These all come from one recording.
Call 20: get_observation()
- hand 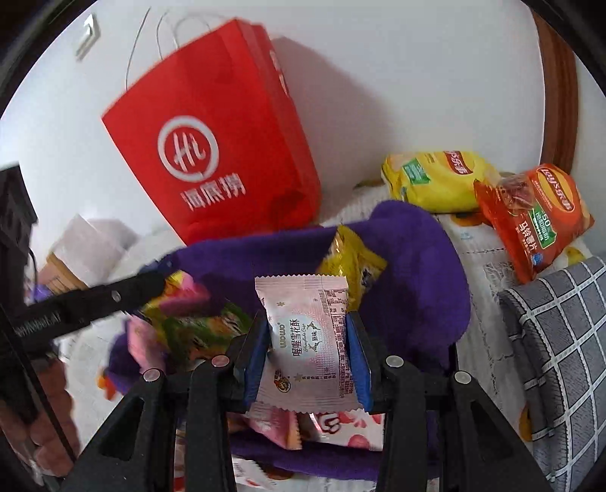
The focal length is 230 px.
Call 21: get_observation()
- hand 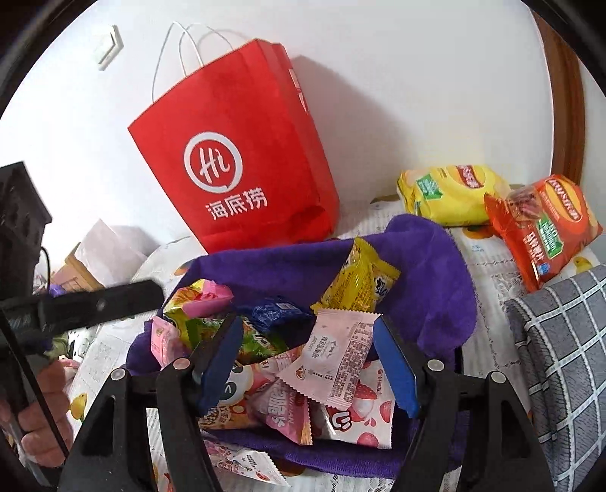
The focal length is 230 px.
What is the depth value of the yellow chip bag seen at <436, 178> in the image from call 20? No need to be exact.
231 mm.

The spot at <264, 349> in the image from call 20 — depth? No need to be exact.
96 mm.

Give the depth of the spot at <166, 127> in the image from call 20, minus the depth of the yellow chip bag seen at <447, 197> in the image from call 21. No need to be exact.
-40 mm.

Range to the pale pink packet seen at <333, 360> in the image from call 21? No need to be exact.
141 mm.

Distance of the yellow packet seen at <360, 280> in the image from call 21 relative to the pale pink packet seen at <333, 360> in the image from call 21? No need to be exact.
65 mm.

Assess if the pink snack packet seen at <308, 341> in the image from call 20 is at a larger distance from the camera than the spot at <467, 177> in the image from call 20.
No.

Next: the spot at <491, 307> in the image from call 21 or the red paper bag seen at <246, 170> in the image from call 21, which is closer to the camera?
The spot at <491, 307> in the image from call 21.

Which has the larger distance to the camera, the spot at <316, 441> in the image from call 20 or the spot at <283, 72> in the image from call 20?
The spot at <283, 72> in the image from call 20.

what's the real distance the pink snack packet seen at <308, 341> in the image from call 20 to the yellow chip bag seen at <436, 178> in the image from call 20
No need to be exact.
237 mm.

